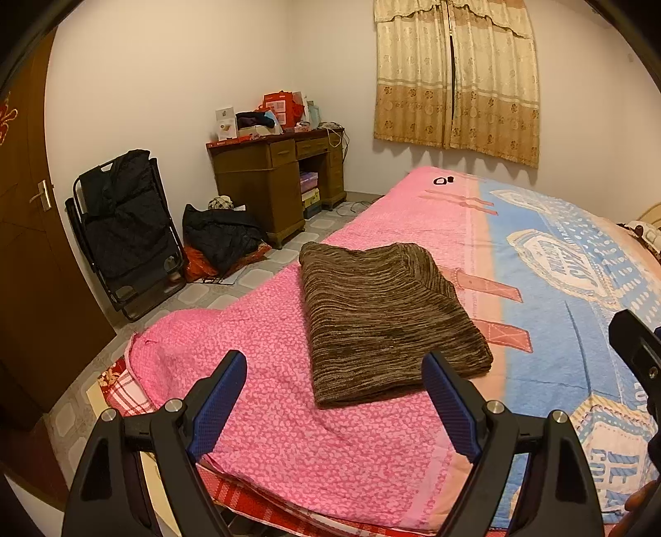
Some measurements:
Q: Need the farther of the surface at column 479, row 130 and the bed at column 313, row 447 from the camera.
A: surface at column 479, row 130
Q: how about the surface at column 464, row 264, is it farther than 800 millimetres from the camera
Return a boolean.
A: false
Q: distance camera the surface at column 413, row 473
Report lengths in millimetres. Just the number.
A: 163
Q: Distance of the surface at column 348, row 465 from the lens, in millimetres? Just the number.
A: 175
